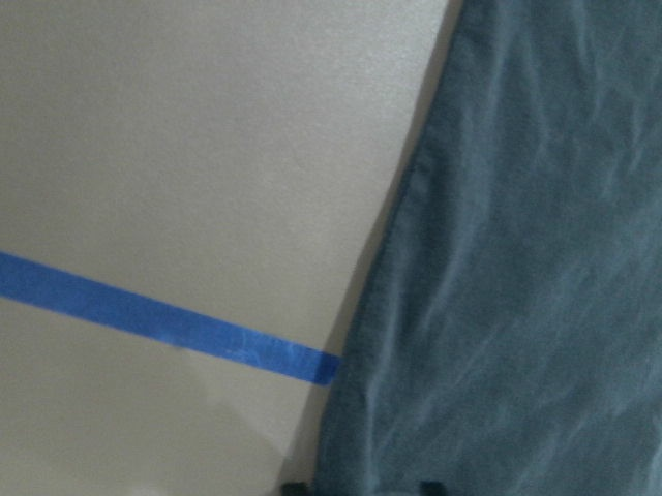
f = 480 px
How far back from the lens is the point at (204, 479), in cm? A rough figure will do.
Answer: It's 14 centimeters away.
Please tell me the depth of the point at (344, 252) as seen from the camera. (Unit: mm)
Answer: About 146 millimeters.
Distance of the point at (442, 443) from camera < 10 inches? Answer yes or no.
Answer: yes
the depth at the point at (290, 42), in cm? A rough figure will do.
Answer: 13 centimeters from the camera.
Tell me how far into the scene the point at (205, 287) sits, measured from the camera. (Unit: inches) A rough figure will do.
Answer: About 5 inches from the camera.
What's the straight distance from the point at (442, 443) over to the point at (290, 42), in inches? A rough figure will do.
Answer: The distance is about 5 inches.
